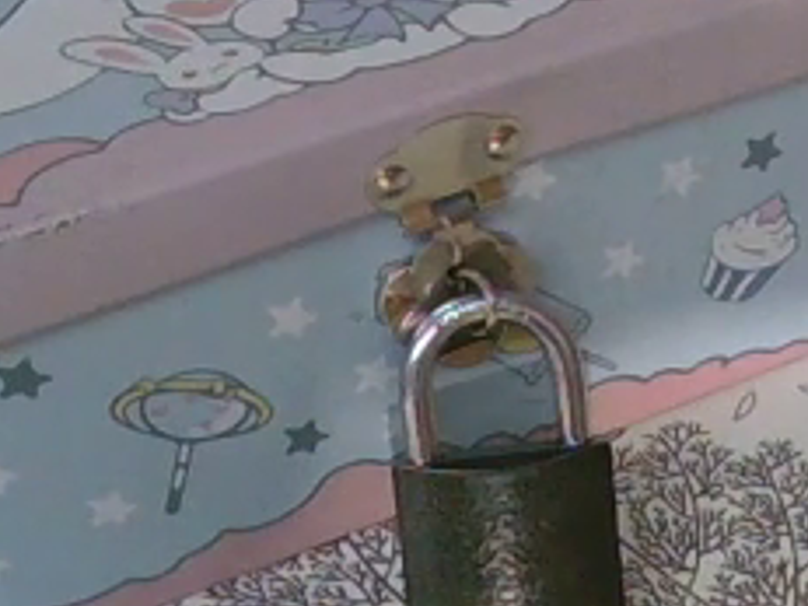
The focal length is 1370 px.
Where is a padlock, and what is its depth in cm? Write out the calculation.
Location: (508, 534)
Opposite edges: (395, 468), (608, 451)
Span in the image = √((608 - 395)² + (468 - 451)²) = 214 px
True span ≈ 3.0 cm
Distance = focal length · true span / span in the image = 1370 · 3.0 / 214 = 19.2 cm
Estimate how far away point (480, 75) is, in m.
0.173
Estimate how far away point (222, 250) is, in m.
0.173
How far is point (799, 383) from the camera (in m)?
0.239
